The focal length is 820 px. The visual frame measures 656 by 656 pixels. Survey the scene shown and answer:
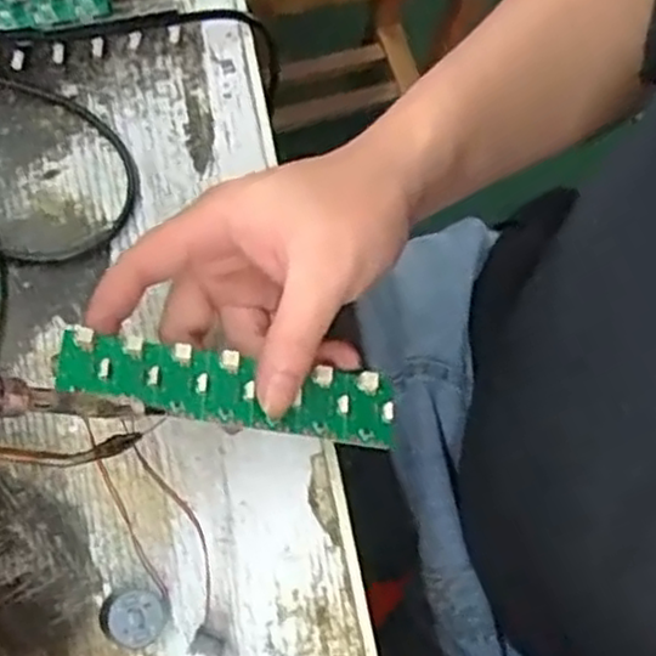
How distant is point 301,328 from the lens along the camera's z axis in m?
0.322

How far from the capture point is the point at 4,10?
1.302ft

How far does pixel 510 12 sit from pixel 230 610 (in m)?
0.310

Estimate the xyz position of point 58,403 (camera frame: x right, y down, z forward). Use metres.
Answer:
(-0.089, 0.025, 0.260)

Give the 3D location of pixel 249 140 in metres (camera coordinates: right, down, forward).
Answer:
(-0.041, -0.092, 0.426)

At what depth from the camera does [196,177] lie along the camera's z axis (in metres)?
0.415

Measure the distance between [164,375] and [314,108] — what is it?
87.2 cm

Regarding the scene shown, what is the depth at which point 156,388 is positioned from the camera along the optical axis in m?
0.320

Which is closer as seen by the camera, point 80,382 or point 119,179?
point 80,382

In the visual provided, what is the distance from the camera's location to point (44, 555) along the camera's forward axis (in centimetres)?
33.3

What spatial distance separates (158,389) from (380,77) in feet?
3.047

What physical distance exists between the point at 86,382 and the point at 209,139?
16.1cm

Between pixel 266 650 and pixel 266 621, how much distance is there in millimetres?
12

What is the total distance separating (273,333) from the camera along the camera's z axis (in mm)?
323

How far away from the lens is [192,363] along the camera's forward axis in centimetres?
33.1

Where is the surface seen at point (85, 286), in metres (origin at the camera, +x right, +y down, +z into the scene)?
(-0.116, -0.019, 0.384)

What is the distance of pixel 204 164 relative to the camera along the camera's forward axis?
0.417 m

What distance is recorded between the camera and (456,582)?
1.483 ft

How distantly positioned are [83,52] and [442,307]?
254mm
